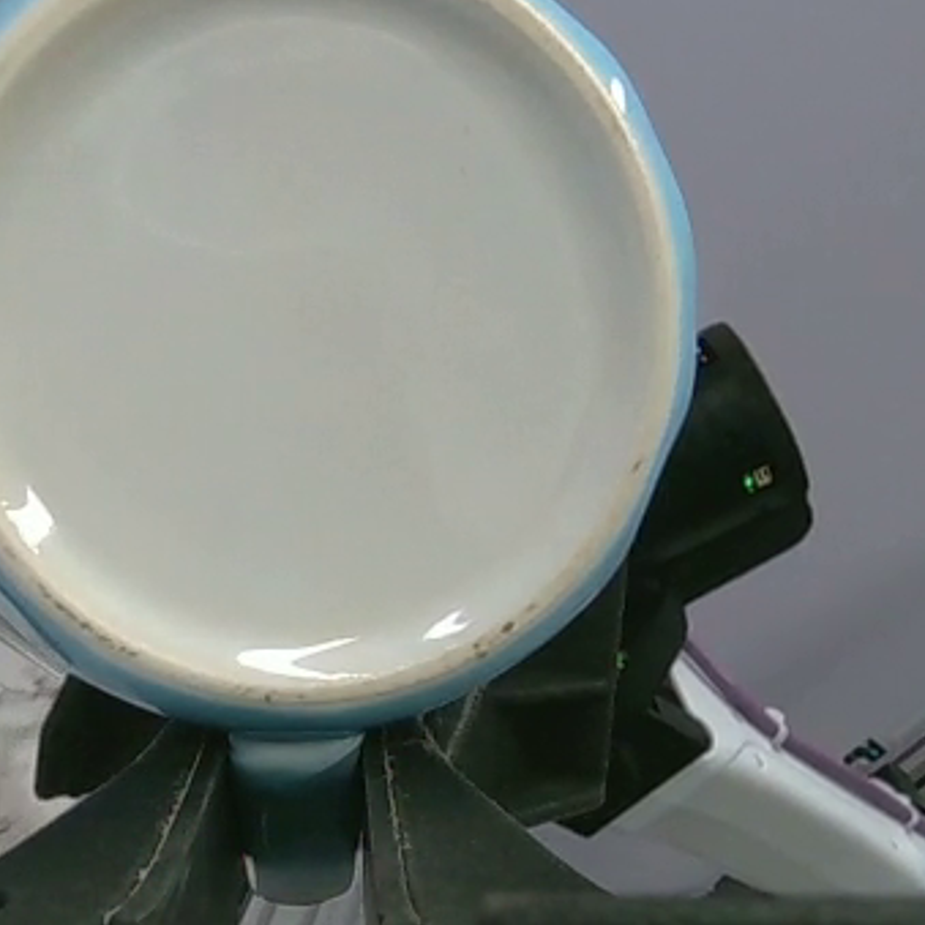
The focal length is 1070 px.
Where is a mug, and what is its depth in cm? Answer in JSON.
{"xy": [285, 268], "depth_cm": 10.0}
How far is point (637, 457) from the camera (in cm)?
10.2
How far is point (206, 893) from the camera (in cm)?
7.7
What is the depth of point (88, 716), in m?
0.18
